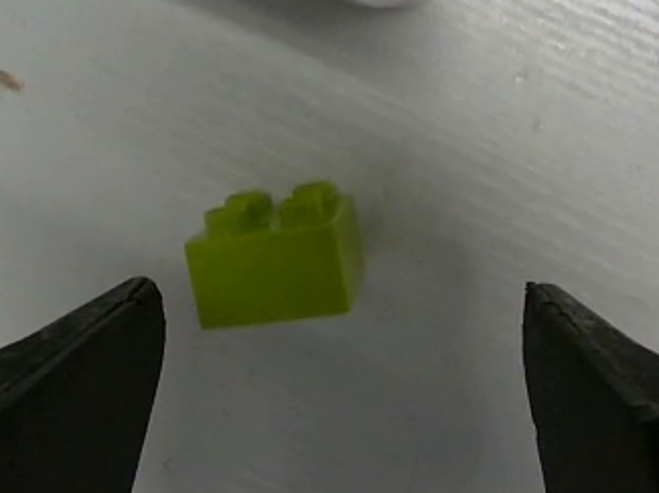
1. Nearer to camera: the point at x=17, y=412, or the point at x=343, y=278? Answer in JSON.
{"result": "point at x=17, y=412"}
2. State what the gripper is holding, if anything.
Nothing; the jaws are open
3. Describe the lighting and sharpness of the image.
Dim and slightly blurry
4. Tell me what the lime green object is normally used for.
It is a toy brick that snaps together with others to build things.
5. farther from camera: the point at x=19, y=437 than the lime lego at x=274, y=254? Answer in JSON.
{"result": false}
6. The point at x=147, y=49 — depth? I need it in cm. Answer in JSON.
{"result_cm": 18.8}
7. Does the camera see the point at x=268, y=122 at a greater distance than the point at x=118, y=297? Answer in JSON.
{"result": true}
